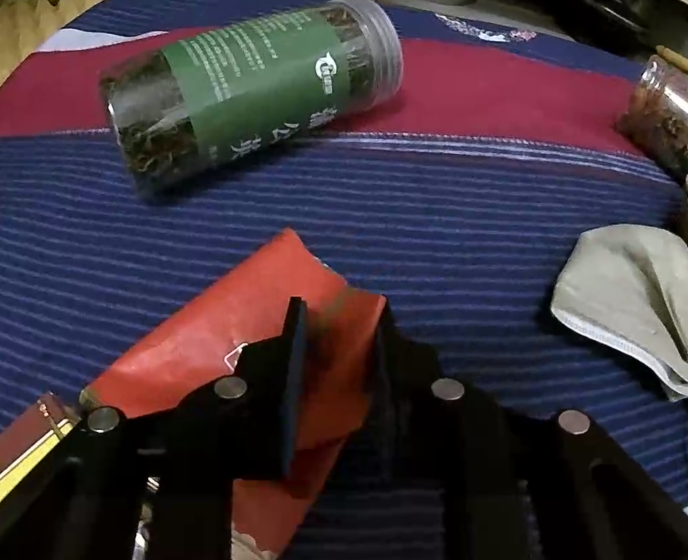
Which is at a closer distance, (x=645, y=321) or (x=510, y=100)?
(x=645, y=321)

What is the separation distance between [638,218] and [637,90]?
0.083 metres

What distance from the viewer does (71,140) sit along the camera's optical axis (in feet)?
0.565

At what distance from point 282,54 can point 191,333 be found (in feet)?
0.352

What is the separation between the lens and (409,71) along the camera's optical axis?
0.701 feet

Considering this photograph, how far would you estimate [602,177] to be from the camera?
18.5cm

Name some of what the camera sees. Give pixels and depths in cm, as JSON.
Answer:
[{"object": "red paper packet", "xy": [230, 339], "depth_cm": 11.8}, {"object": "green-labelled jar", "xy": [257, 90], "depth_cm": 14.1}, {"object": "striped tablecloth", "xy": [405, 211], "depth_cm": 16.6}]

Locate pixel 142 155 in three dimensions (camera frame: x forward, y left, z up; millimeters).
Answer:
(132, 72, 42)

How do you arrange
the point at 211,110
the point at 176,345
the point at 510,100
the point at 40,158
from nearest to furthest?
the point at 176,345, the point at 211,110, the point at 40,158, the point at 510,100

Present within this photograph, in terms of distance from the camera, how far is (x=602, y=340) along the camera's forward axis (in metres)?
0.121

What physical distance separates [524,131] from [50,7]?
603 millimetres

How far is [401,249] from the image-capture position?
0.512 feet

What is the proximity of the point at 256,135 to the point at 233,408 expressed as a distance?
11.4 cm

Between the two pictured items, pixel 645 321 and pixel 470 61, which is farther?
pixel 470 61

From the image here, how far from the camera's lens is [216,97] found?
0.441 ft

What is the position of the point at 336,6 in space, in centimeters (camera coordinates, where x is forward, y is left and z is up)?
(15.6, 0.3, 12.0)

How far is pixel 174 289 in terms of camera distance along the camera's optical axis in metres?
0.141

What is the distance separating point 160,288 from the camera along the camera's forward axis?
140mm
